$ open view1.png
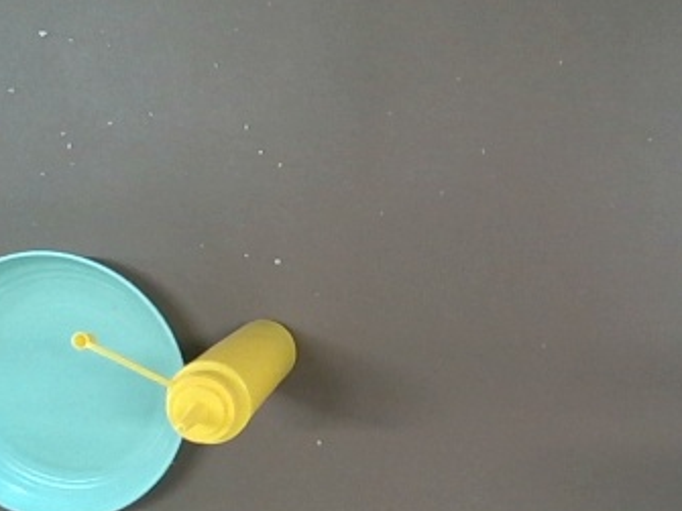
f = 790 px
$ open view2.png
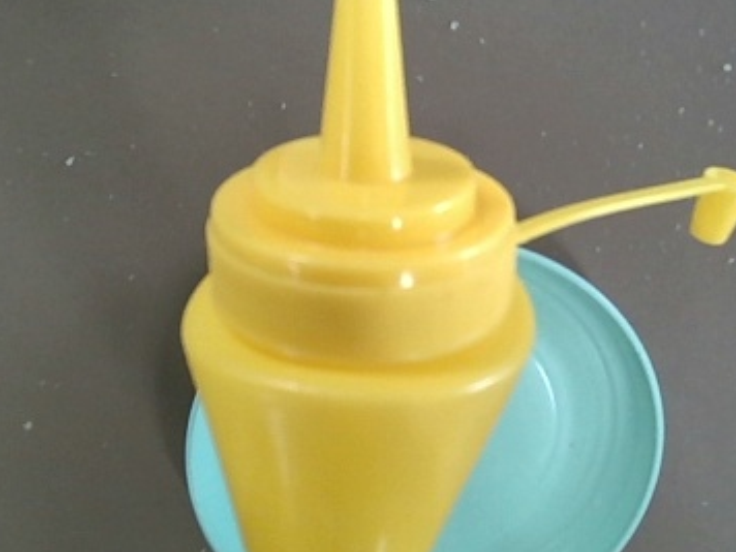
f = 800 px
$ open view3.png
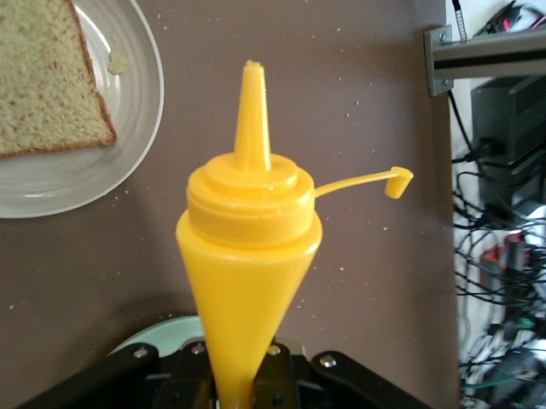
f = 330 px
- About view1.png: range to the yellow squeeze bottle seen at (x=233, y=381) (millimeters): 441
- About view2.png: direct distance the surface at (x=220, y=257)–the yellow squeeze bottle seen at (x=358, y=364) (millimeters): 19
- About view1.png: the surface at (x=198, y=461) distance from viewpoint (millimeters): 594
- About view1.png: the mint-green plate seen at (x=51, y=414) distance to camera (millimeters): 600
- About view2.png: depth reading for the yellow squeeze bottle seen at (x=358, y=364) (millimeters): 85
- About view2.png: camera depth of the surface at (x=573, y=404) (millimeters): 344
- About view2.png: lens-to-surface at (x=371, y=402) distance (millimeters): 84
